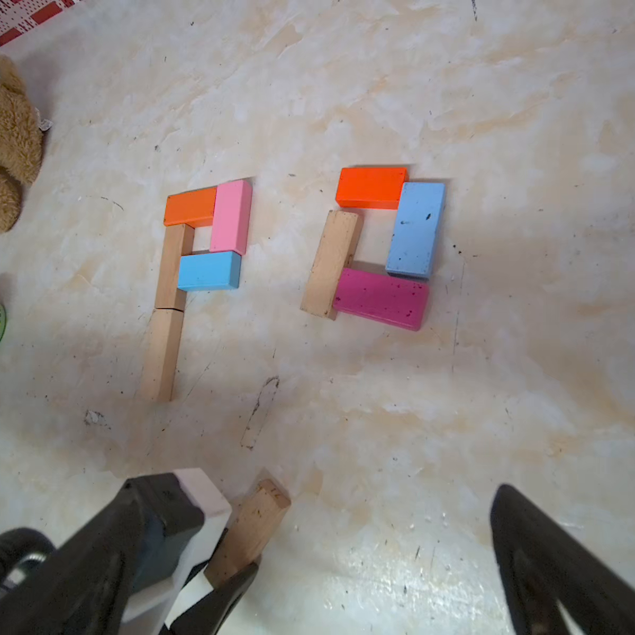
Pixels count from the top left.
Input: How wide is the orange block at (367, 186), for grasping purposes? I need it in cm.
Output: My estimate is 2.9 cm.
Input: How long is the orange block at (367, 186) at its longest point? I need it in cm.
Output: around 4.8 cm
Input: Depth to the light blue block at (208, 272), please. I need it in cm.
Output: 30.9 cm from the camera.
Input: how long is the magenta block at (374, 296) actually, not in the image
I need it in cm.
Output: Roughly 6.1 cm.
